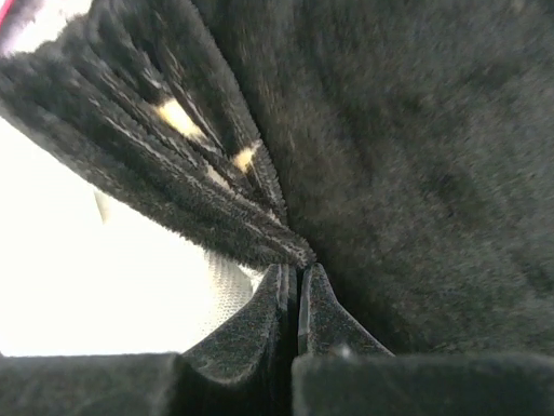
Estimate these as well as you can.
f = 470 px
Seen from the camera, of the point at (184, 58) and the point at (274, 267) the further one is the point at (184, 58).
In camera coordinates, the point at (106, 34) has a depth of 7 inches.
Comparing the point at (42, 161) with the point at (164, 197), the nearer to the camera is the point at (164, 197).
